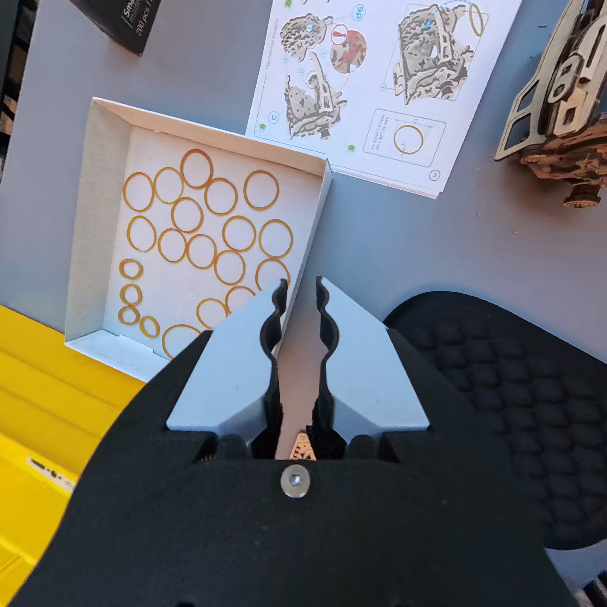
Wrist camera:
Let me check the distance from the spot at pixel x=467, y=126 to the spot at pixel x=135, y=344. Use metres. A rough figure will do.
0.30
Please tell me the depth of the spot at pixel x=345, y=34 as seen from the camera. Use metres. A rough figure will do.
0.16
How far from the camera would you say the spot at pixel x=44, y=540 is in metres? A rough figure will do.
0.24
